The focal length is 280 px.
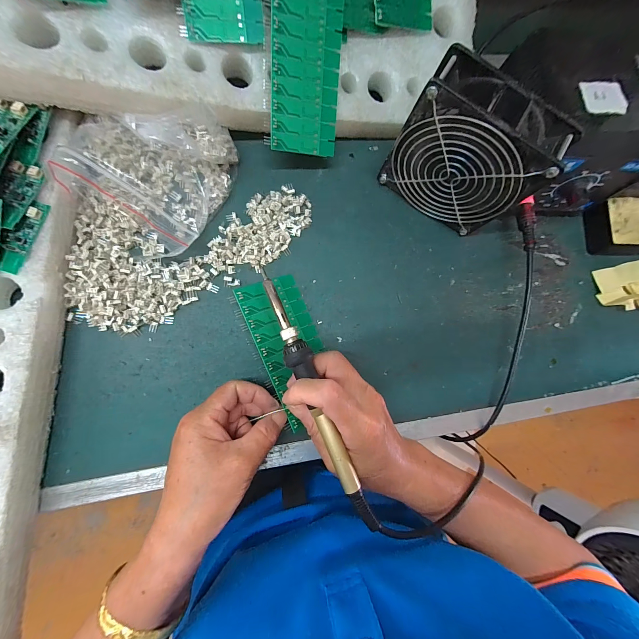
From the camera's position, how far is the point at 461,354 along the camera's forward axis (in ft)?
1.008

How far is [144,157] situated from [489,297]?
0.382 m

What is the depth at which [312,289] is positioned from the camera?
293 mm

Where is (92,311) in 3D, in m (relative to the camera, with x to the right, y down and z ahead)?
(-0.202, -0.007, 0.253)

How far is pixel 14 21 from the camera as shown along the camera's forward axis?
0.662 feet

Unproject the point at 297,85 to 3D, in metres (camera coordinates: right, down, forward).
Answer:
(-0.020, -0.210, 0.255)

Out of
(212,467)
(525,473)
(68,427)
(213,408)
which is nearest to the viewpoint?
(212,467)

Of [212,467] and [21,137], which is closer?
[212,467]

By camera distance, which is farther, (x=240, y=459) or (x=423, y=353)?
(x=423, y=353)

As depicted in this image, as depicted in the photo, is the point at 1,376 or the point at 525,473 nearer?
the point at 1,376

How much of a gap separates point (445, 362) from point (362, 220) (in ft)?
0.576

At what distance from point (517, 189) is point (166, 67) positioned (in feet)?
1.000

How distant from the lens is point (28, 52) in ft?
0.662

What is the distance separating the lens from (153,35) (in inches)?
9.04

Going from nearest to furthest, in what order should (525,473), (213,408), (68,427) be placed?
(213,408)
(68,427)
(525,473)

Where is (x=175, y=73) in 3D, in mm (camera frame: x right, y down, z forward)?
(-119, -204, 235)

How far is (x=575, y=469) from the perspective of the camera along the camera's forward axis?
1130mm

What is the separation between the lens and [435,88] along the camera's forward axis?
0.201 m

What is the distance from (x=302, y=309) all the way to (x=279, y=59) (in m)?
0.218

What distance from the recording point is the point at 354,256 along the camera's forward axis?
0.301 meters

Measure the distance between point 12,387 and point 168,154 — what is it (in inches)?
9.44

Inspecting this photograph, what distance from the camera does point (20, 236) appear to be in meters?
0.228

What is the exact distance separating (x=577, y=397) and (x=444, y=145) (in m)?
0.302
